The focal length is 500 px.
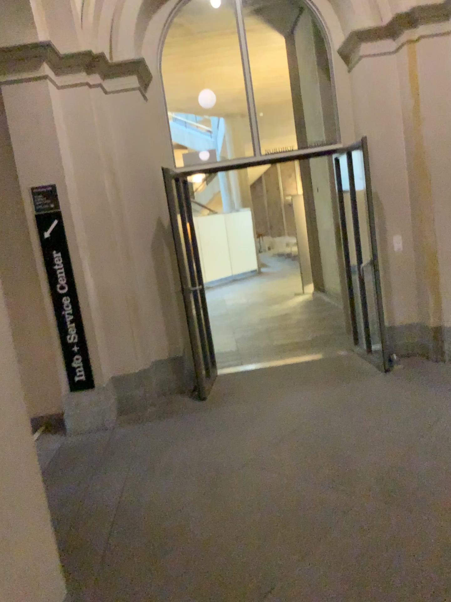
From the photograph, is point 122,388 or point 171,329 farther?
point 171,329

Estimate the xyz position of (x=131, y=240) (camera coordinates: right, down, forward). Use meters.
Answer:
(-0.85, -0.50, 4.63)

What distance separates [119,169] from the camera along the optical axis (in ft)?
15.0

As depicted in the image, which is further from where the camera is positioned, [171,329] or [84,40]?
[171,329]

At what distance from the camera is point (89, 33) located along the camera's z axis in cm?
430

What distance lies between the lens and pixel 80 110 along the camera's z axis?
13.8 ft

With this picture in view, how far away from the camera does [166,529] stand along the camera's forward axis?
2.72 meters

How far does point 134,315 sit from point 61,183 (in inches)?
51.4

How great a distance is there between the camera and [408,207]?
475 centimetres

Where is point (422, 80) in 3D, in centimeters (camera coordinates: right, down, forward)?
(178, -192, 452)

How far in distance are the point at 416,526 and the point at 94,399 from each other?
2.73 metres

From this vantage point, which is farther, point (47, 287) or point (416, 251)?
point (416, 251)

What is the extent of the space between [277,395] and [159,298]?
4.69 ft

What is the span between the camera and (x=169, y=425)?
4.24 m

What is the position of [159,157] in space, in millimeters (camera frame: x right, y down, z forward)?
(-634, -1341, 4938)

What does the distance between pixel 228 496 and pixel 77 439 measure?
5.76 ft

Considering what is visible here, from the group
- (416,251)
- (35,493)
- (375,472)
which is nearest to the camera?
(35,493)

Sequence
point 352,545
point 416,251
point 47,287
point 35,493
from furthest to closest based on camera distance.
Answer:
1. point 416,251
2. point 47,287
3. point 352,545
4. point 35,493

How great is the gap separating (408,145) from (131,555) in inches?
160

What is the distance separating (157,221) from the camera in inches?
194

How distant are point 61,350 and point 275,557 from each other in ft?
8.55

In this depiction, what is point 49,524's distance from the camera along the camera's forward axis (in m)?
1.99

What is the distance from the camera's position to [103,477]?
3.46 metres
